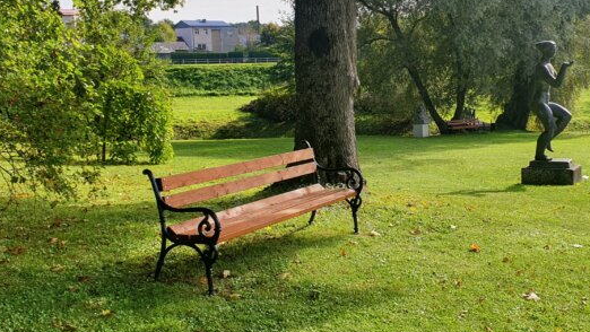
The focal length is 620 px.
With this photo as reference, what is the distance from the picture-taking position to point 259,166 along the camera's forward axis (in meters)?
6.78

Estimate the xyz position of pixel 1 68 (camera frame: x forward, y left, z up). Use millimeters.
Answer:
(5192, 2452, 818)

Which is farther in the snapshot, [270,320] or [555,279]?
[555,279]

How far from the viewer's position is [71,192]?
5.87 metres

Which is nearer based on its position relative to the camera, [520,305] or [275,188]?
[520,305]

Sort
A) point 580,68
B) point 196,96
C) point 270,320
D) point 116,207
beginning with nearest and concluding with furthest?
point 270,320
point 116,207
point 580,68
point 196,96

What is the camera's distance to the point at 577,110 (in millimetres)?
32835

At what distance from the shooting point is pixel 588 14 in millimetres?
27140

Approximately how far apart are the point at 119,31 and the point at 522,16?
16.0m

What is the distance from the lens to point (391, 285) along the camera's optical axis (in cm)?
561

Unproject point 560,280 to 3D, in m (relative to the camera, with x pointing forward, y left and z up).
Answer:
(5.81, -2.47, -1.07)

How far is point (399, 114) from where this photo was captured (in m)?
29.8

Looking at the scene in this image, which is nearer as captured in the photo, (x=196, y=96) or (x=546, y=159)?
(x=546, y=159)

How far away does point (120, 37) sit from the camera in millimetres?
19054

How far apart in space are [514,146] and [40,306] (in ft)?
62.4

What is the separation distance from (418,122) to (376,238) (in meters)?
21.4

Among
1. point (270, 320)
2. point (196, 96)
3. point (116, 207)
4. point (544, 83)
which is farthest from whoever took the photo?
point (196, 96)

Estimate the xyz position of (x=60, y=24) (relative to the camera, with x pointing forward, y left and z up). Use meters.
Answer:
(5.52, 2.09, 1.26)

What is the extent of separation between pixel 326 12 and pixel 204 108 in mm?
31878

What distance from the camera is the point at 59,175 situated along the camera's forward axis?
235 inches

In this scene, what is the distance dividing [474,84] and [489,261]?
809 inches

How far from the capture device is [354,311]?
5.00m

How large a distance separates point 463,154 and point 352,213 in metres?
11.8
